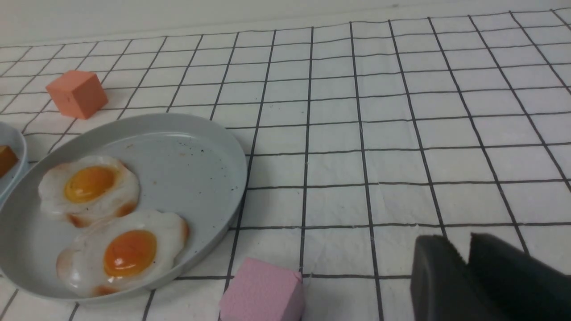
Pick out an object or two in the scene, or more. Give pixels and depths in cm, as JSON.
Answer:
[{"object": "pink cube", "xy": [263, 294], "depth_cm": 21.6}]

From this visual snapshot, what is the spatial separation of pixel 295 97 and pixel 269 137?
64 millimetres

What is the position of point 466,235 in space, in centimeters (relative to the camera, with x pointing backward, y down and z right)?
(-26.9, 4.5, 11.4)

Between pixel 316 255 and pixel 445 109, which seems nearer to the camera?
pixel 316 255

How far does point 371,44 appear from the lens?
46.8 cm

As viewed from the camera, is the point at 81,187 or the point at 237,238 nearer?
the point at 237,238

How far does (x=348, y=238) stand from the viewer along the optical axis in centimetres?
27.6

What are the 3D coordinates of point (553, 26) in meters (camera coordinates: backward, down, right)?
(-0.457, -0.160, 0.292)

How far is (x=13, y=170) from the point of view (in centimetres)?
36.3

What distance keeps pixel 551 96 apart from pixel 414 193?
0.585ft

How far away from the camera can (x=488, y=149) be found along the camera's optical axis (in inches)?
12.82

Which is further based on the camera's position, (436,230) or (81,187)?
(81,187)

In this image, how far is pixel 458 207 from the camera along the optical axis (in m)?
0.286

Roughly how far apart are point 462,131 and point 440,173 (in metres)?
0.057

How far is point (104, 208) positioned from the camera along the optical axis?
0.309 meters

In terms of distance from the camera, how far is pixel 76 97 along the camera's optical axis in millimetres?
398

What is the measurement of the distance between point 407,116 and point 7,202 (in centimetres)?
33.3

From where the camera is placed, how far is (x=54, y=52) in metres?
0.530
